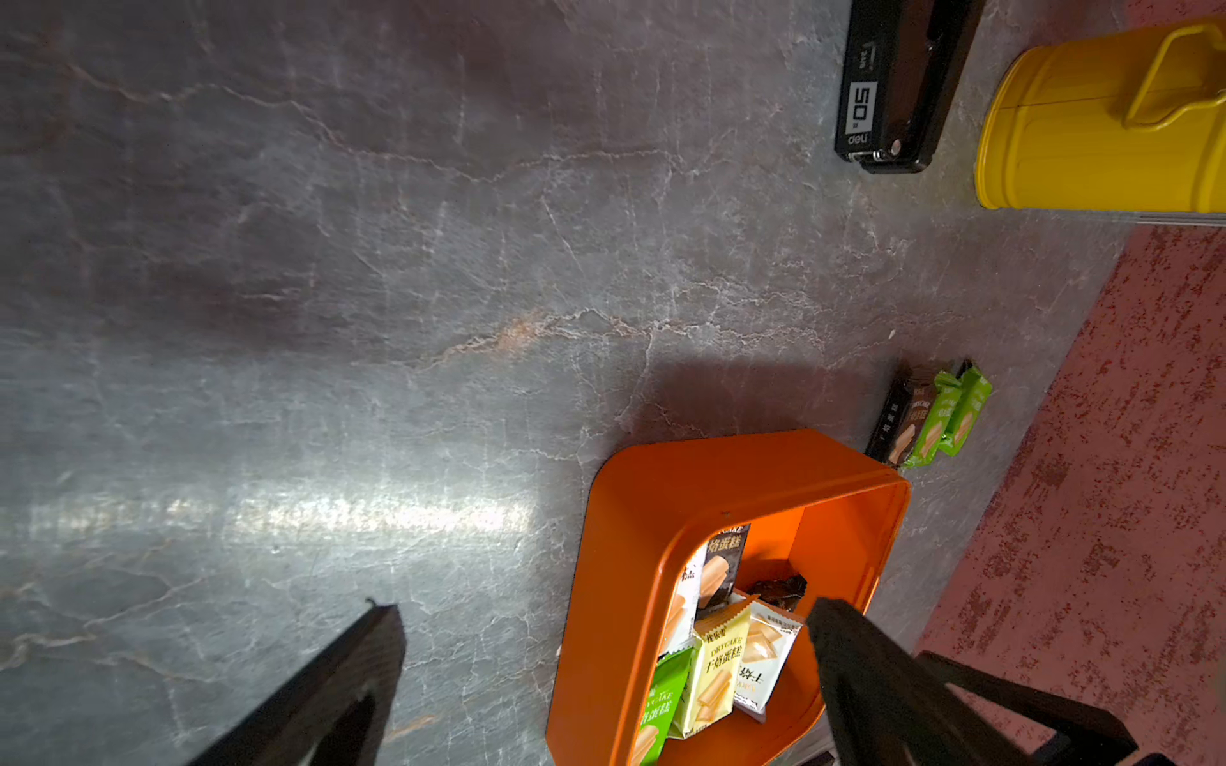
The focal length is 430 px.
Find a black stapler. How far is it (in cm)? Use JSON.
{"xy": [908, 38], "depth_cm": 17.9}
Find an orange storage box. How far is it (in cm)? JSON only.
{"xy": [819, 498], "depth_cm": 19.3}
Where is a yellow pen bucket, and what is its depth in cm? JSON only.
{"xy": [1104, 129], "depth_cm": 23.0}
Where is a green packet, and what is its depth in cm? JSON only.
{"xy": [947, 384], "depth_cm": 35.3}
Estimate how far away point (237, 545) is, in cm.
13.2
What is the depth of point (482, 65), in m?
0.125
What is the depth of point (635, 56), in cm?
14.7
